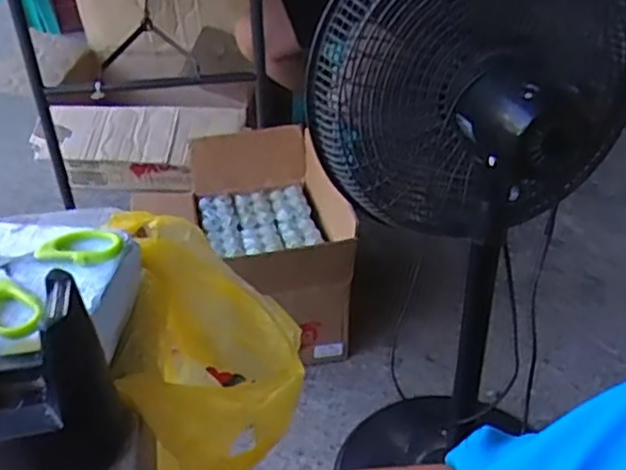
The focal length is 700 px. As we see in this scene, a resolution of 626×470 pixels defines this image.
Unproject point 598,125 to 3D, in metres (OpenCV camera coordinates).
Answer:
(0.381, -0.147, 0.942)

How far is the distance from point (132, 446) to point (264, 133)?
3.839 feet

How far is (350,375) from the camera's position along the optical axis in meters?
1.405

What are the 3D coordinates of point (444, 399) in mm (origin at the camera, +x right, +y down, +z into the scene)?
(249, 311, 1323)

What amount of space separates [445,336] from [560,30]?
30.62 inches

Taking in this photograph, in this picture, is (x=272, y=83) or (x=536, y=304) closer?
(x=536, y=304)

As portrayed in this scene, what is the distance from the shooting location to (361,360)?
4.707 ft

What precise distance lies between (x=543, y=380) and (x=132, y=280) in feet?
3.648

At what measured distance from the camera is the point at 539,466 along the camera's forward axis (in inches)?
11.52

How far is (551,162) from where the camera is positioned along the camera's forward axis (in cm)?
73.2

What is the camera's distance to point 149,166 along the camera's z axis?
1884 mm

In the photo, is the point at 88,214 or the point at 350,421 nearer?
the point at 88,214

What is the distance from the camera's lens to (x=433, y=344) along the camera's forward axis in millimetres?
1459

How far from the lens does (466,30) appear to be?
803 mm

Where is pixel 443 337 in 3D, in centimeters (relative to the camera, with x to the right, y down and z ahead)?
(27.5, 21.6, 147.1)

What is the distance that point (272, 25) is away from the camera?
1775mm

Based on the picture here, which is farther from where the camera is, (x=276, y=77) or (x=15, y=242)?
(x=276, y=77)

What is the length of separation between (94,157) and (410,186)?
113.6 cm

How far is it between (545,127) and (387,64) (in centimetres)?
23.3

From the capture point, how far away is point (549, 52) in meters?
0.855

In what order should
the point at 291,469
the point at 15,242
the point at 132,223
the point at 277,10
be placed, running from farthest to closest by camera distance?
the point at 277,10 > the point at 291,469 > the point at 132,223 > the point at 15,242

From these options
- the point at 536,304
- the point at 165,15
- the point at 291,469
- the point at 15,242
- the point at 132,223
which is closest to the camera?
the point at 15,242

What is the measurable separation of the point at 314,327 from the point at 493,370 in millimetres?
364
